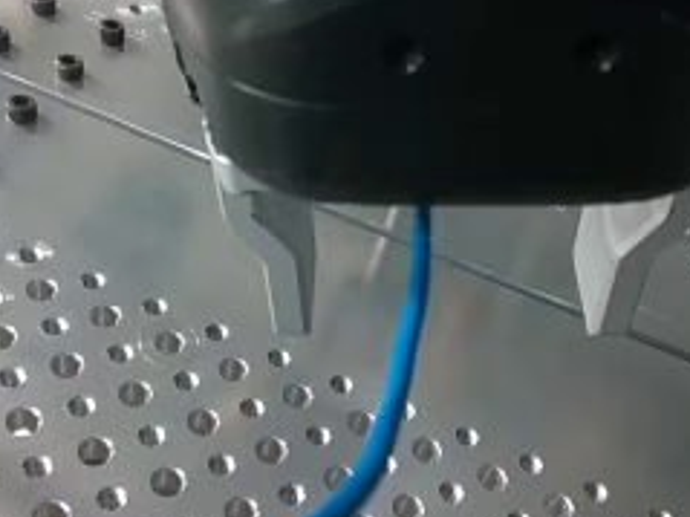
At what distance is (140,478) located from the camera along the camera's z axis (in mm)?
225

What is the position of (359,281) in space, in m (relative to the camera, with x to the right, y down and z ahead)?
(0.005, 0.008, 0.292)

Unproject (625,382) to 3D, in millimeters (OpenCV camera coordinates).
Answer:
(92, 41, 286)

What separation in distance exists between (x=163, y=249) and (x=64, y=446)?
76 millimetres

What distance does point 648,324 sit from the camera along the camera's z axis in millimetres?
307

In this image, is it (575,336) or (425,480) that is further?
(575,336)

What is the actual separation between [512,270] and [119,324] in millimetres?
138

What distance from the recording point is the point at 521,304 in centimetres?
30.1

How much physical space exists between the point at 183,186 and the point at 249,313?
59 mm

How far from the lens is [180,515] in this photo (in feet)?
0.72

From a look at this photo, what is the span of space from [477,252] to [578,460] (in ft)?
0.28

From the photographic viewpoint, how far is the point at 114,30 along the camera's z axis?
347 millimetres

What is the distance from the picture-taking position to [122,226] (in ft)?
0.93

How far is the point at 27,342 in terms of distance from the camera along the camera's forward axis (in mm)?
246

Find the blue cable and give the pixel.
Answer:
(405, 336)

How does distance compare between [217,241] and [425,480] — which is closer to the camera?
[425,480]

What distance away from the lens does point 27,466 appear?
0.22 metres

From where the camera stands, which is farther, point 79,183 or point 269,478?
point 79,183
